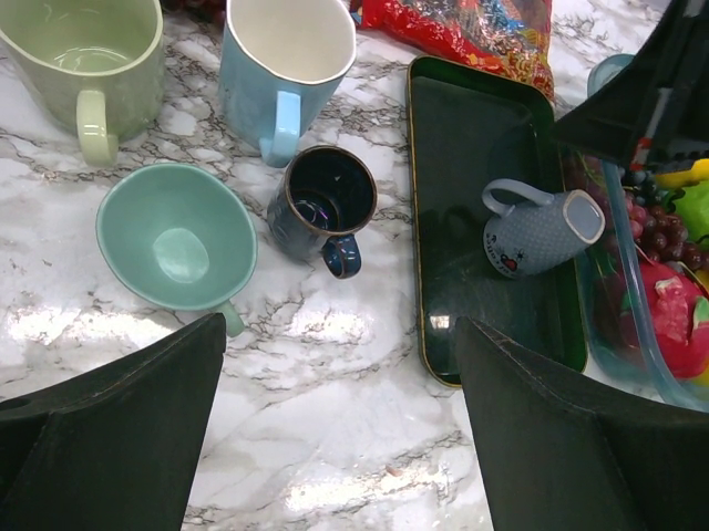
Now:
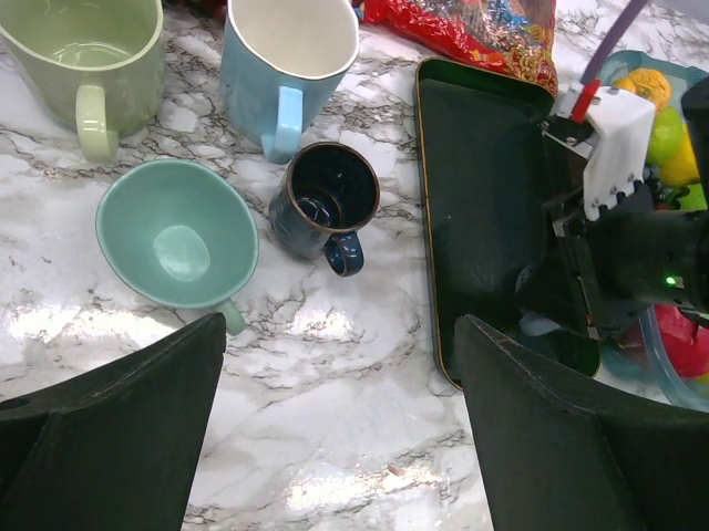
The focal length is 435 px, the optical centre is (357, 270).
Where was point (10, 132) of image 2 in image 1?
[11, 136]
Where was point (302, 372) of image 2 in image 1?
[301, 373]
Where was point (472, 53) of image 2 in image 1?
[469, 57]
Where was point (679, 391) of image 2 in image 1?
[674, 391]
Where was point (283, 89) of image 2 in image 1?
[280, 93]
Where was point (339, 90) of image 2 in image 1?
[337, 93]
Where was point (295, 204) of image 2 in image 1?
[293, 206]
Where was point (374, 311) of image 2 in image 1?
[372, 313]
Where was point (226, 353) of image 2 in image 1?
[226, 354]
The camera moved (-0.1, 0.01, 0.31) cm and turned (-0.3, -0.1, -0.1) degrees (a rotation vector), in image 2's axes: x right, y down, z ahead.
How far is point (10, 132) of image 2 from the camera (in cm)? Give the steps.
In image 1: (11, 136)
Lens distortion: small
Corrected for the turn = (11, 136) rotated by (0.3, 0.1, 0.1) degrees = (12, 133)
Disparity in x = 12 - 10 = 2 px, too small to triangulate
Depth ≈ 28.9 cm
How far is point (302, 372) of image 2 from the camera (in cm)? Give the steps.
In image 1: (301, 373)
Lens distortion: small
Corrected for the turn = (301, 373) rotated by (0.3, 0.1, 0.1) degrees = (302, 370)
Disparity in y = 370 - 372 = -2 px, too small to triangulate
Depth ≈ 32.8 cm
